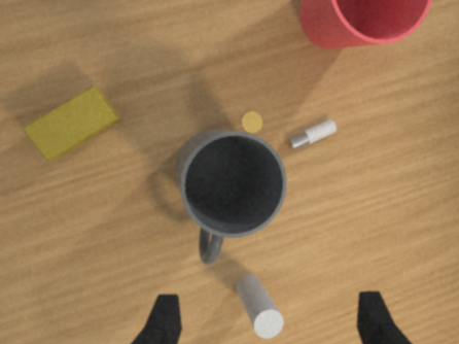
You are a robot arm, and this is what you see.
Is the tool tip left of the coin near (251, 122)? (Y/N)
N
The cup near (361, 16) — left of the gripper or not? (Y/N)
N
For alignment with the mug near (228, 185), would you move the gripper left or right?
The answer is left.
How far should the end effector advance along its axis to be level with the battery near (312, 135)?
About 23.3 cm, forward only.
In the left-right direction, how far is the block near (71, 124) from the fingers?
Should be 15.8 cm to the left.
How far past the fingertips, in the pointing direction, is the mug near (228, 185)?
About 21.4 cm along the axis.
